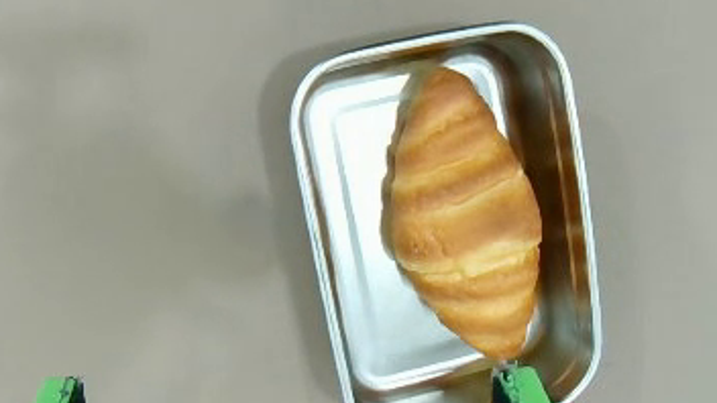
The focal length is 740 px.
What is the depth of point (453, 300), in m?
0.33
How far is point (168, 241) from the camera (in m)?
0.36
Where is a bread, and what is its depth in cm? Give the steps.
Pixel: (465, 218)
Endpoints: (465, 78), (465, 340)
Size in the image = 340 − 78 = 262 px
True size ≈ 12.4 cm
Depth = focal length × true size ÷ size in the image = 740 × 12.4 ÷ 262 = 35.0 cm
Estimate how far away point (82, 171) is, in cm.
35.0
